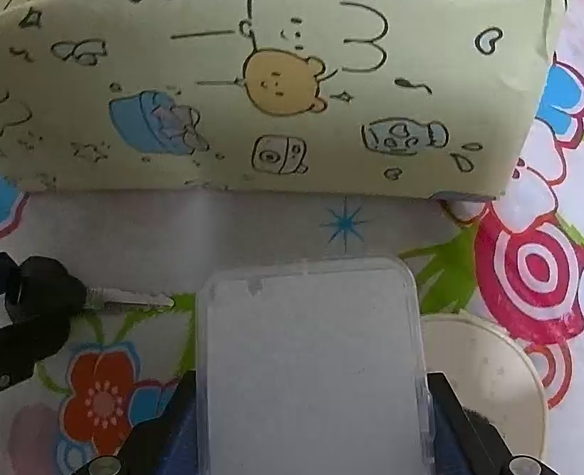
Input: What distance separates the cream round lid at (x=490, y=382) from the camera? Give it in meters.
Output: roughly 0.122 meters
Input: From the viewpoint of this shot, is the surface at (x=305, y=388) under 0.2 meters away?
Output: yes
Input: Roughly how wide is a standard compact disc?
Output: A standard compact disc is about 12 centimetres across.
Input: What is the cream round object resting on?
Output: The floral cloth
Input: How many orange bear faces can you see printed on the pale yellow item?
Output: One
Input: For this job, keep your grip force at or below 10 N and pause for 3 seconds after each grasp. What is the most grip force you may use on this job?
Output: 10 N
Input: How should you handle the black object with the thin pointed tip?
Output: Grip its thicker black end
